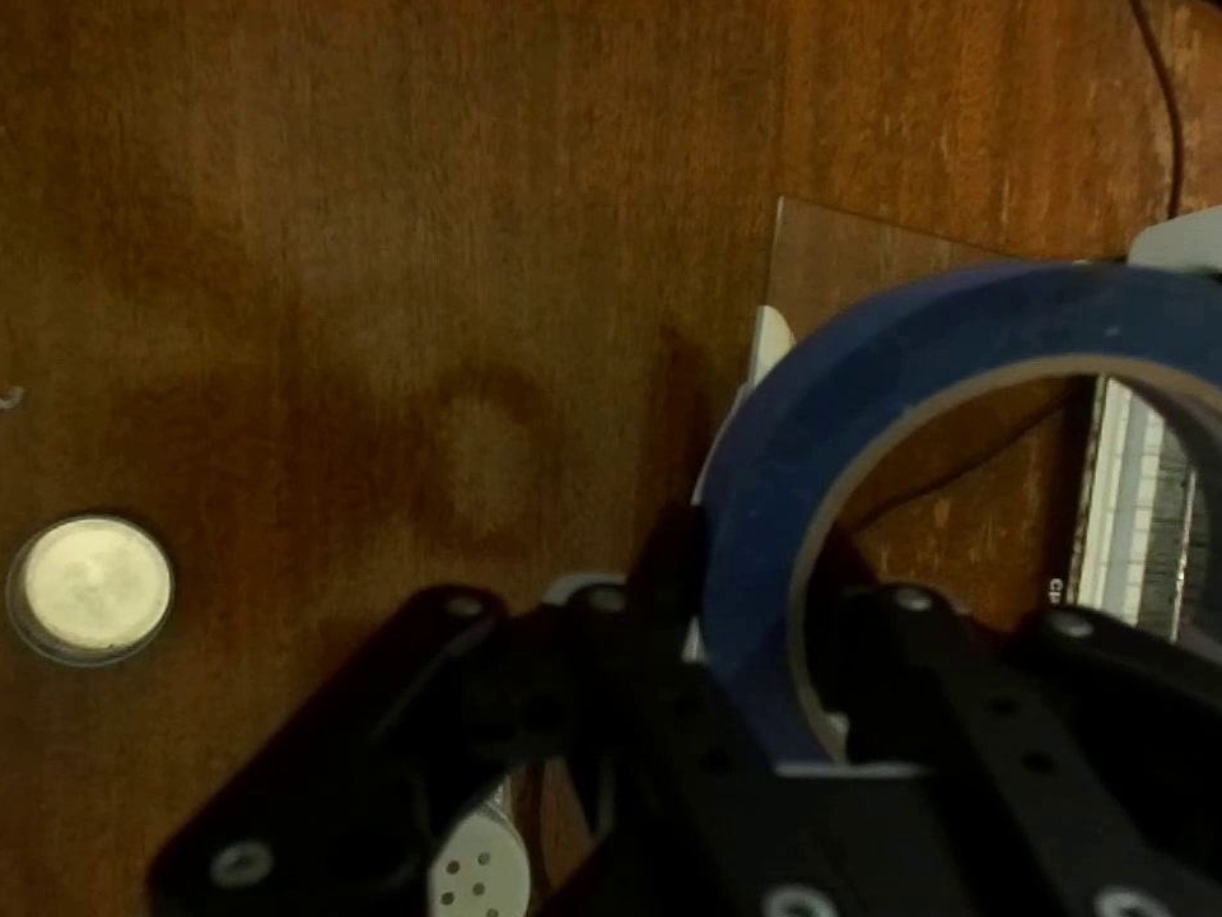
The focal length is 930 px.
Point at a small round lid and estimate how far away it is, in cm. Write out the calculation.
Pixel: (92, 589)
Edge pixels: (53, 525), (126, 656)
Span in pixels = sqrt((126 - 53)^2 + (656 - 525)^2) = 150 px
Real span ≈ 4.4 cm
Depth = focal length * real span / span in pixels = 930 * 4.4 / 150 = 27.3 cm
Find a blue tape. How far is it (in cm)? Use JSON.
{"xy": [1025, 317], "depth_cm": 12.8}
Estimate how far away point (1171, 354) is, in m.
0.13
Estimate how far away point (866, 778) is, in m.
0.10
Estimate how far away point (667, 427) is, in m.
0.34
